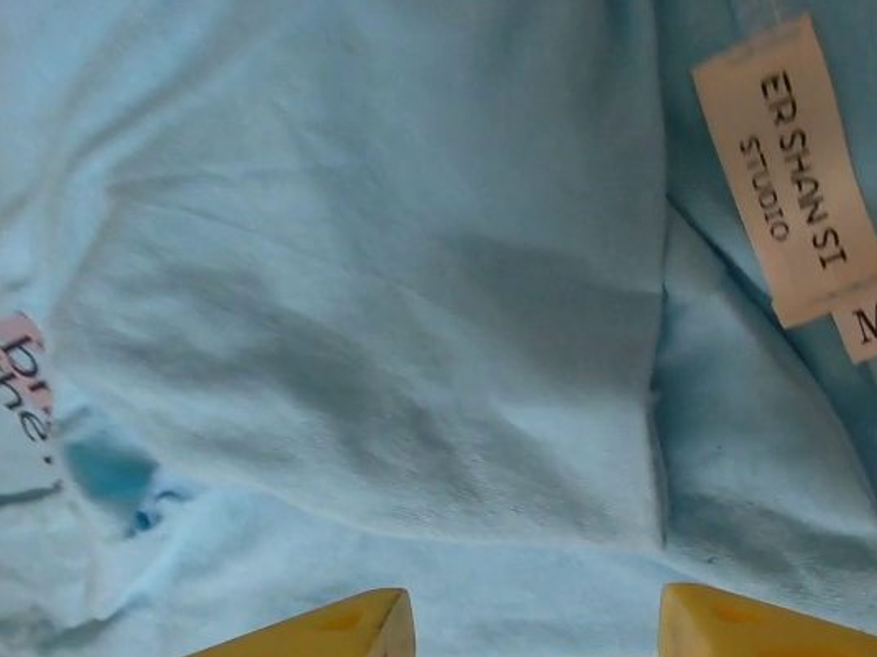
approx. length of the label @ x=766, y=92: 40 mm
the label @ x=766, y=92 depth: 88 mm
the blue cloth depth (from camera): 118 mm
